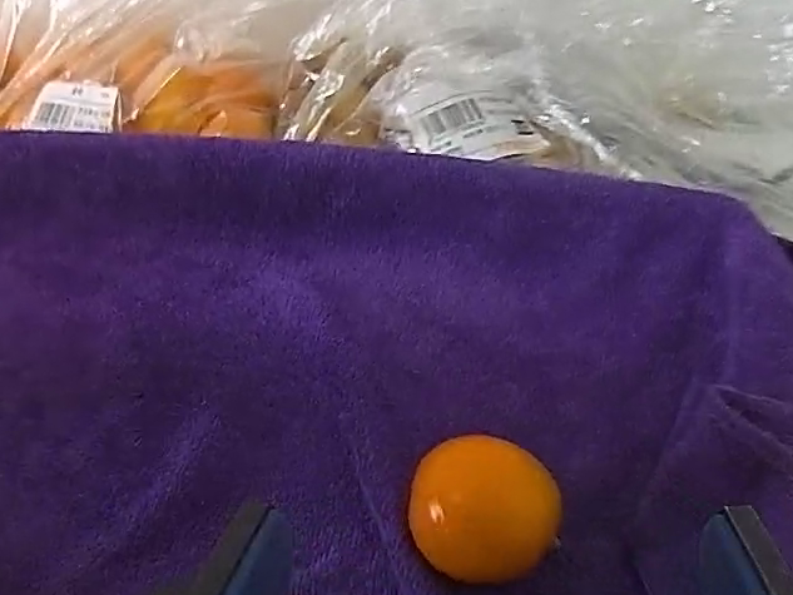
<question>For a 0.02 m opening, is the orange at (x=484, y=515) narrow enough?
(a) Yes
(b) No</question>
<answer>(b) No</answer>
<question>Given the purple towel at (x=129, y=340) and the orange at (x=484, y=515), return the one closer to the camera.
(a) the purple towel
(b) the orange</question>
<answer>(b) the orange</answer>
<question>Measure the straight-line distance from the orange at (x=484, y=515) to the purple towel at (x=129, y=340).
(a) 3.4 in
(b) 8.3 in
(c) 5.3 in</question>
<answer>(c) 5.3 in</answer>
